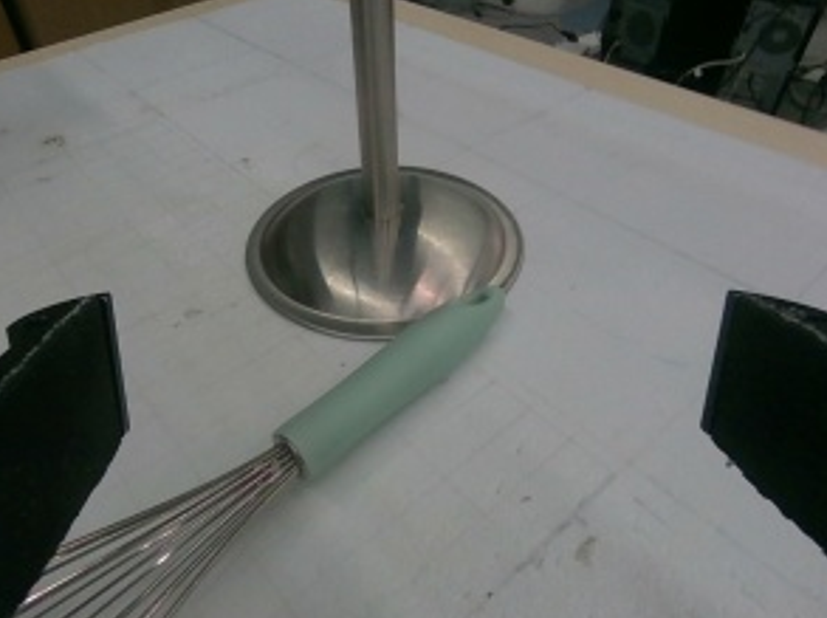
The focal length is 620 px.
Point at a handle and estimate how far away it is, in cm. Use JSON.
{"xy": [416, 362], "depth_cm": 24.7}
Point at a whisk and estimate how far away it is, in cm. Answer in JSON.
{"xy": [119, 579], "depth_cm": 20.2}
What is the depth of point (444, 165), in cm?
38.3
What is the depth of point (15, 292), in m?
0.321
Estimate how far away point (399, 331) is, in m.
0.278
